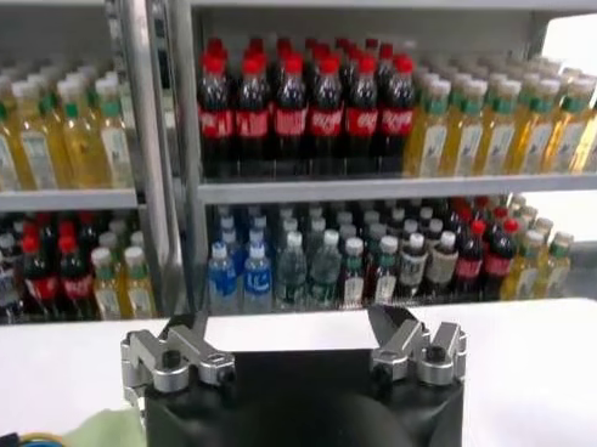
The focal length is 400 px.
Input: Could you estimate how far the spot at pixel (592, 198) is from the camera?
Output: 1633 millimeters
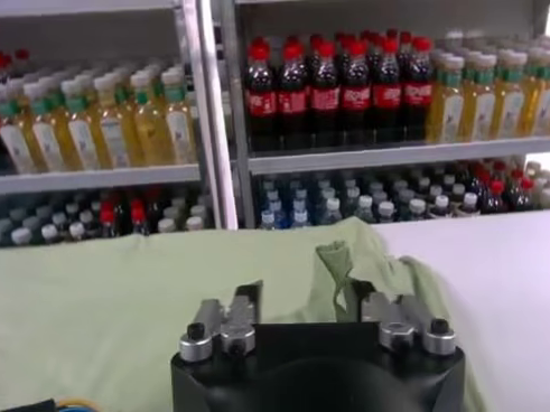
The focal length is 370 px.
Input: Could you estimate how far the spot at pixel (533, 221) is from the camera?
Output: 381 millimeters
